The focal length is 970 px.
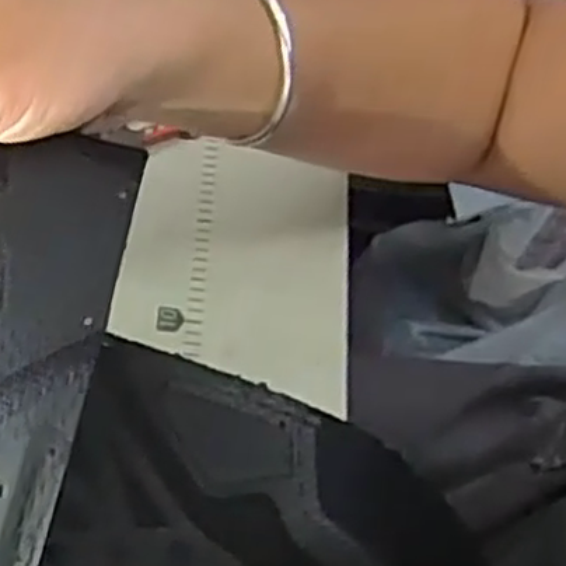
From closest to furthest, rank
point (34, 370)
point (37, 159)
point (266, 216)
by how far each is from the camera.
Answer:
point (34, 370) → point (37, 159) → point (266, 216)

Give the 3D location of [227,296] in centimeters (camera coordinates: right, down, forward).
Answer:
(-2.4, 0.6, 42.1)

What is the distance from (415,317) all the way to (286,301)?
634 millimetres

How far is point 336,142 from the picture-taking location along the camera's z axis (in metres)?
0.362

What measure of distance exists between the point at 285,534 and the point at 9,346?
155 millimetres

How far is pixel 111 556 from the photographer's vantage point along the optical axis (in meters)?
0.315

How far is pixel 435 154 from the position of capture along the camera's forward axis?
39.4cm

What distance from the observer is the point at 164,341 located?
1.335 ft

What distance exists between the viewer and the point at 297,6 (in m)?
0.335

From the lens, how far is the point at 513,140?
0.373 m

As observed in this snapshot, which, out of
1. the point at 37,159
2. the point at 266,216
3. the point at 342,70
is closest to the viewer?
the point at 37,159

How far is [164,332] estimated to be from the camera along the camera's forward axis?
0.409 metres

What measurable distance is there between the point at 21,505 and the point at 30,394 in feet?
0.076

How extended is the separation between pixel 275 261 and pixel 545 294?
621mm

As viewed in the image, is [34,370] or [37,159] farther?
[37,159]

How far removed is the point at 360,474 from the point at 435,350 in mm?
693

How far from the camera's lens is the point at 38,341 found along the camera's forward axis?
0.212 metres

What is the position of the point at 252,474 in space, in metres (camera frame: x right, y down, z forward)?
(-0.011, 0.065, 0.341)

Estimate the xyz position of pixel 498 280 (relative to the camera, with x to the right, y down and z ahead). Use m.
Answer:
(0.200, -0.004, 0.968)

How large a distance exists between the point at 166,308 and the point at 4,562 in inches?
8.93

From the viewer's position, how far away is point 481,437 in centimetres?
55.1
